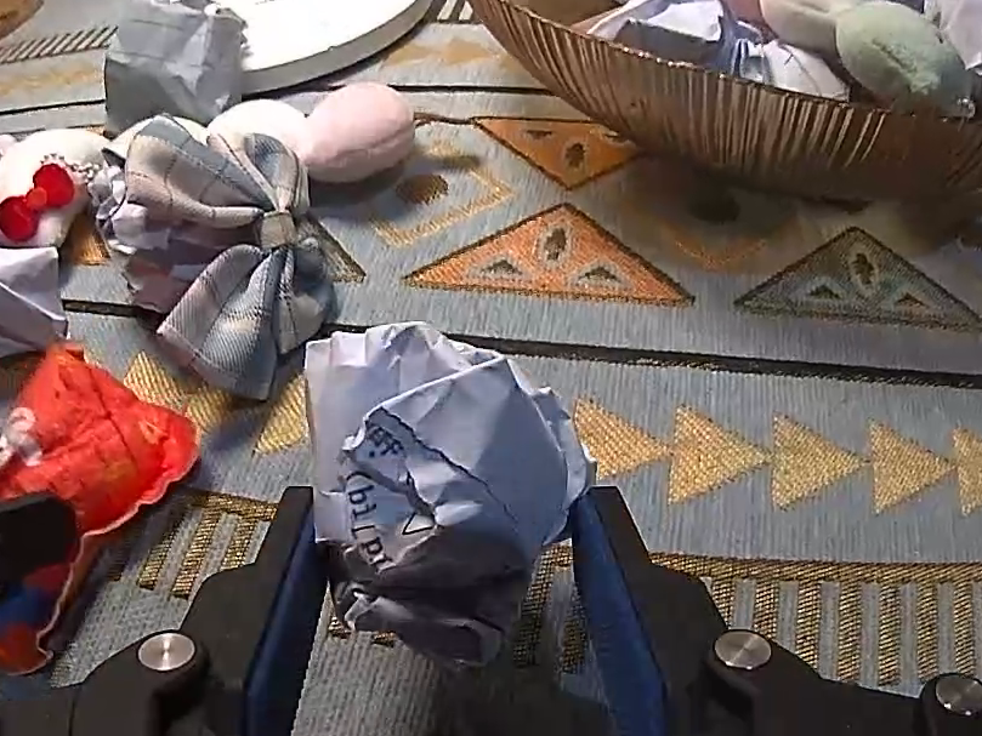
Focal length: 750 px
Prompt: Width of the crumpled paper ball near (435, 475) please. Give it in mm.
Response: 44 mm

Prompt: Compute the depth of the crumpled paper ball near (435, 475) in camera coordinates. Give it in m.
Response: 0.105 m

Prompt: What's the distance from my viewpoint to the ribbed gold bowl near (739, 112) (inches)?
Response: 6.5 in

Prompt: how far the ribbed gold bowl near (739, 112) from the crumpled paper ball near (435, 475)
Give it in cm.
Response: 11.9 cm

